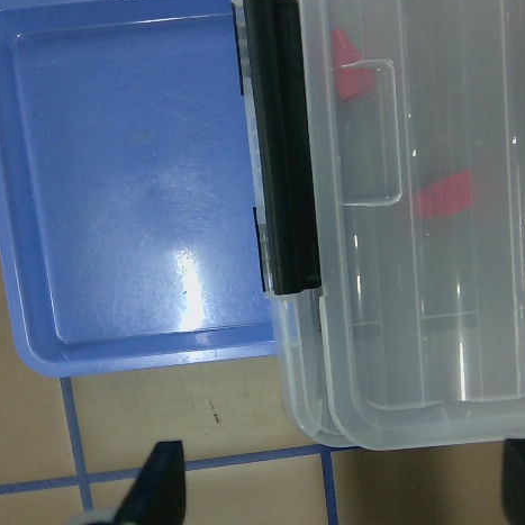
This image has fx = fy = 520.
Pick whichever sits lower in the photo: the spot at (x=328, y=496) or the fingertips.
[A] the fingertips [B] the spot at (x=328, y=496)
B
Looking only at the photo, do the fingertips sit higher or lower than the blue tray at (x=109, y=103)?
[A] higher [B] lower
B
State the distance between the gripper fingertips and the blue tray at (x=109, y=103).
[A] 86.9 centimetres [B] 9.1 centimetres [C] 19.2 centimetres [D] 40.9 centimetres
D
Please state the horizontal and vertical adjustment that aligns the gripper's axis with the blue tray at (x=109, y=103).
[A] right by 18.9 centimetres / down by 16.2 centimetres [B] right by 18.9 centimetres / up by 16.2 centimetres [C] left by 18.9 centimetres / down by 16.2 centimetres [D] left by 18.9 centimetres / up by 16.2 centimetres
D
